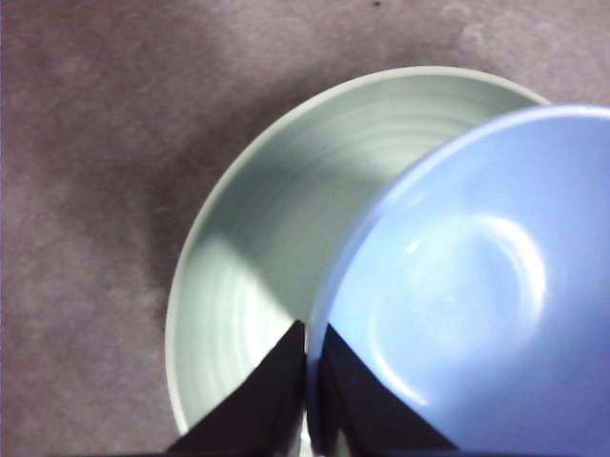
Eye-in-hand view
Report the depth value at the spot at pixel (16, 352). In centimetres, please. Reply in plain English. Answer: The spot at pixel (16, 352) appears at a camera distance of 16.5 cm.
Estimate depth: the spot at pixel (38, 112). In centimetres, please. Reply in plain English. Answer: Along the camera's viewing axis, the spot at pixel (38, 112) is 15.9 cm out.
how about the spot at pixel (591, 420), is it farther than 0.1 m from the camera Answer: Yep.
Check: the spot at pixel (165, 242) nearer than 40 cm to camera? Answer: Yep.
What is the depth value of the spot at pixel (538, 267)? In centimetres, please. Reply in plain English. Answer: In this image, the depth of the spot at pixel (538, 267) is roughly 15.0 cm.
